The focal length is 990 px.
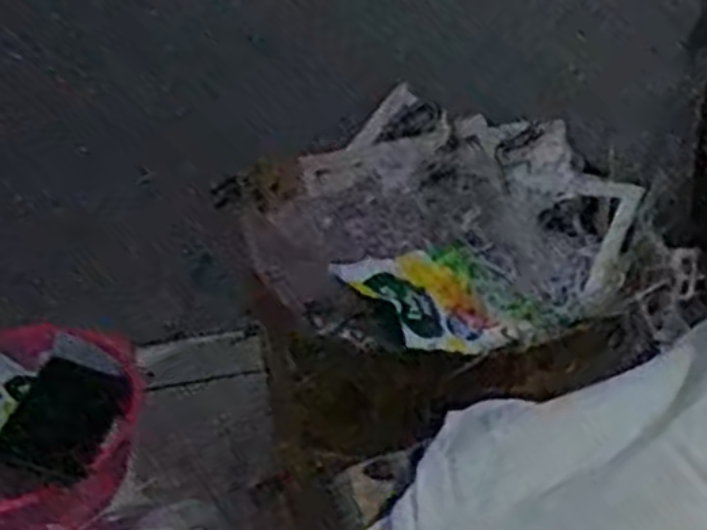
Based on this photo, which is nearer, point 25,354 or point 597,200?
point 597,200

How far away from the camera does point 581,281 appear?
0.72 m

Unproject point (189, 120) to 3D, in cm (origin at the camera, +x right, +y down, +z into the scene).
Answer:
(-12.0, -10.6, 72.6)

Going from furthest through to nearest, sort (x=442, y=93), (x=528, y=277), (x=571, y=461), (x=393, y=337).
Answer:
(x=442, y=93), (x=528, y=277), (x=393, y=337), (x=571, y=461)

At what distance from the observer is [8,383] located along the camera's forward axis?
79.1cm

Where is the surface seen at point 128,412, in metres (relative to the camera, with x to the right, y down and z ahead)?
(-0.189, 0.124, 0.835)

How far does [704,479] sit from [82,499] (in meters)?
0.50

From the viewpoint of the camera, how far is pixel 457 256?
2.466 feet

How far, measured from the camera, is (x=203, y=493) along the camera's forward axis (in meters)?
0.79

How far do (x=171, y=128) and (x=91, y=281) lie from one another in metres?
0.16

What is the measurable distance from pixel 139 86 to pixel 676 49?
46.1 cm

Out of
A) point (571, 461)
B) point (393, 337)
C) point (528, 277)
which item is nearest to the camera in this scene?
point (571, 461)

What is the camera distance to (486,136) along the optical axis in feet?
2.61

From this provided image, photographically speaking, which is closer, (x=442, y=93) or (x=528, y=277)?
(x=528, y=277)

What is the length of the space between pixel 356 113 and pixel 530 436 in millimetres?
413

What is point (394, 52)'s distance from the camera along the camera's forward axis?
2.411 feet

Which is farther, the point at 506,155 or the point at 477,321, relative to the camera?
the point at 506,155

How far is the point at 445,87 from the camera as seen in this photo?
0.81 m

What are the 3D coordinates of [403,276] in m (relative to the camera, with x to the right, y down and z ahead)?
(0.036, 0.008, 0.727)

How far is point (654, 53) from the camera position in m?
0.83

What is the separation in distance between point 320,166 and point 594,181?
0.22 m

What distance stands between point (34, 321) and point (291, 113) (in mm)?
286

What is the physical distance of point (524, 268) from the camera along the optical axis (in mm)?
742
